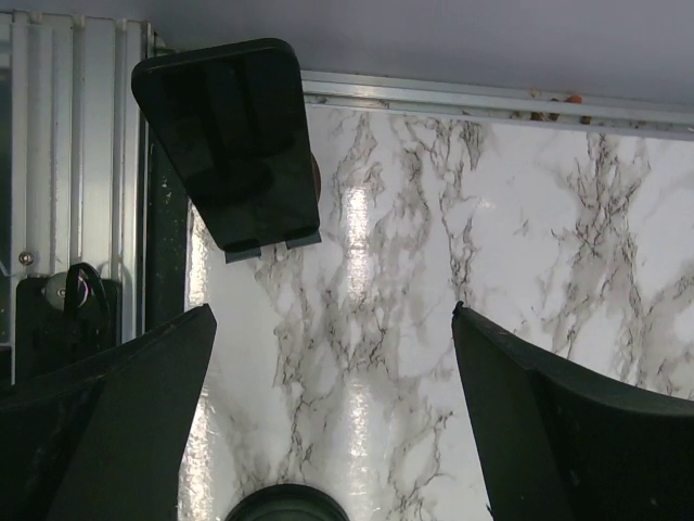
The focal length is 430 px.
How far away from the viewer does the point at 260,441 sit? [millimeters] 337 mm from the camera.
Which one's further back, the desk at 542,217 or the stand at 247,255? It's the desk.
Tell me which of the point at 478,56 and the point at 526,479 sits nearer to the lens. The point at 526,479 is nearer.
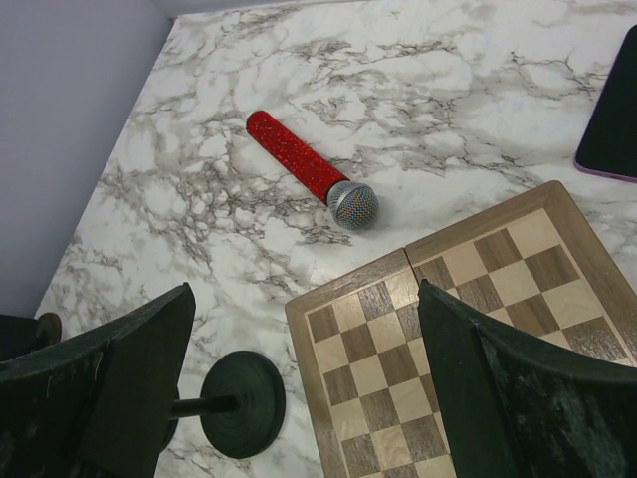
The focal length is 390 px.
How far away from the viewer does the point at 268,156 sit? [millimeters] 531 mm from the camera.
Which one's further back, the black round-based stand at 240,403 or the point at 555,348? It's the black round-based stand at 240,403.
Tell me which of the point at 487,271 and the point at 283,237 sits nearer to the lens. The point at 487,271 is nearer.
